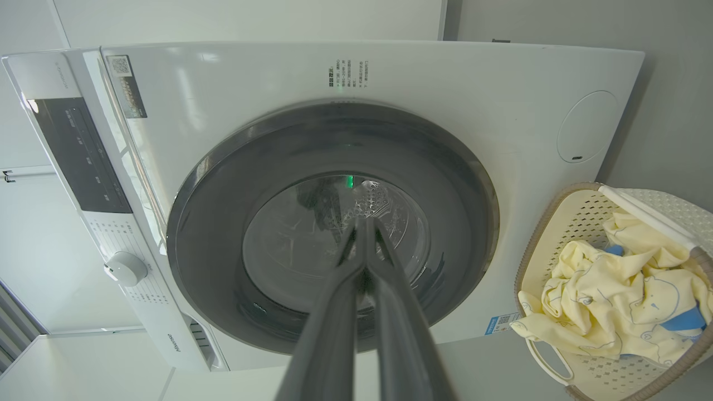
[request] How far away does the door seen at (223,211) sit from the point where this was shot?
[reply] About 304 mm.
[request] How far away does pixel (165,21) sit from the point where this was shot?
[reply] About 685 mm.
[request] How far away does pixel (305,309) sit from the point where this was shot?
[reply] About 437 mm.
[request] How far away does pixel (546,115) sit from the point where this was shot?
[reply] About 335 mm.
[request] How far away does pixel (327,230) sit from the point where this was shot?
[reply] About 419 mm.
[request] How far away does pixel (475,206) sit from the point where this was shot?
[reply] About 332 mm.
